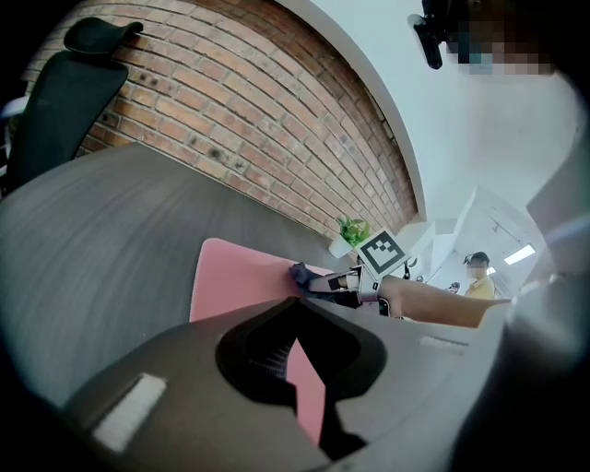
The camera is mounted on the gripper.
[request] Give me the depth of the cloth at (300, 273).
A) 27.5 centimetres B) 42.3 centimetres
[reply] A
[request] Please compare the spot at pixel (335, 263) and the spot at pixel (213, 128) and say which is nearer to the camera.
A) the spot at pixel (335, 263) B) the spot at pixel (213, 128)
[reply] B
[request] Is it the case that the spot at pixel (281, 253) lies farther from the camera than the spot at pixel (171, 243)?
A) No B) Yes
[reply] B
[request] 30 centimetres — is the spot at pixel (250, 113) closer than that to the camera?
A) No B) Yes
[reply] A
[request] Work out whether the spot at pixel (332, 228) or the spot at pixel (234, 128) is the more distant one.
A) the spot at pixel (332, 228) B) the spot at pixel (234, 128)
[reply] A
